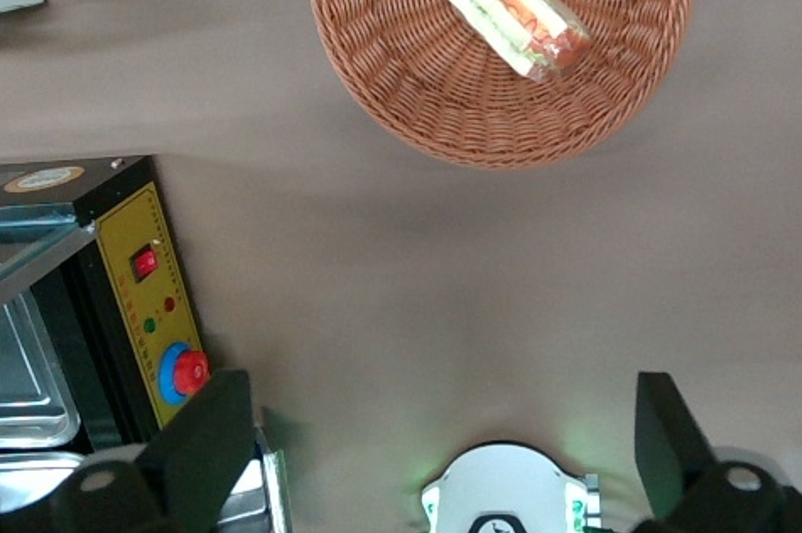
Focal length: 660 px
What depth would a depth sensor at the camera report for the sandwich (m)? About 0.459m
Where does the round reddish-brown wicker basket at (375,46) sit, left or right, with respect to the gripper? Left
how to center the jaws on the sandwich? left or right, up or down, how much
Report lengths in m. 0.021m to the right, then 0.122m up
